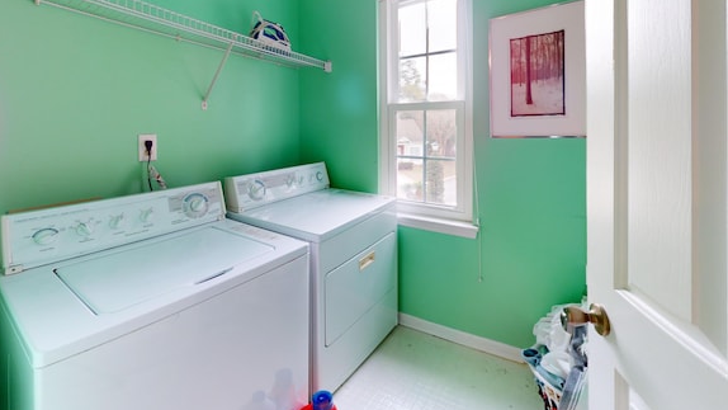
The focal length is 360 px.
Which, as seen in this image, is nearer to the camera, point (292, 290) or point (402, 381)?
point (292, 290)

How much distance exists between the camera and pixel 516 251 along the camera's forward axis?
201cm

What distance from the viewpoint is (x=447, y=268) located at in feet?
7.34

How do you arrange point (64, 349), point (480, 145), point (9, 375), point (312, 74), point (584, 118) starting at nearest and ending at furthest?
point (64, 349) → point (9, 375) → point (584, 118) → point (480, 145) → point (312, 74)

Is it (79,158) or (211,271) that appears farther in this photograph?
(79,158)

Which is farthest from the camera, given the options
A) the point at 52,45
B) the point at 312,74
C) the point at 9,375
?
the point at 312,74

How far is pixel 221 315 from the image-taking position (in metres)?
1.14

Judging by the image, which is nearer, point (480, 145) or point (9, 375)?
point (9, 375)

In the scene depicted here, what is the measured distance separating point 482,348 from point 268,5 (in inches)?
98.2

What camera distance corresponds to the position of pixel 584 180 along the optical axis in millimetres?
1778

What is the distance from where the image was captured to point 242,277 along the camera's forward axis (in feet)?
3.95

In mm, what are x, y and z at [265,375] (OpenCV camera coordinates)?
(-361, 622, 1321)

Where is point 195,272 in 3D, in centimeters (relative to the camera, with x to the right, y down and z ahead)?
(-56, 22, 119)

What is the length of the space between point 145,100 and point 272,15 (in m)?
1.08

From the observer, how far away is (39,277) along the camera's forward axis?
43.4 inches

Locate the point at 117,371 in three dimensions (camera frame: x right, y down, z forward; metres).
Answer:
(-0.61, 0.41, 0.88)

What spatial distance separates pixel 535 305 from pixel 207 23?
226 centimetres

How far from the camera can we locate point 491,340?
2.14m

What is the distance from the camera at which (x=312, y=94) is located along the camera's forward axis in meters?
2.58

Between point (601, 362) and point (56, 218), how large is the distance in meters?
1.64

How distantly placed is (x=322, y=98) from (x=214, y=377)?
192 cm

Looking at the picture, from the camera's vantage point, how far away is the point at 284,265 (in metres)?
1.39

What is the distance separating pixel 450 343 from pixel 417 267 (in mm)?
497
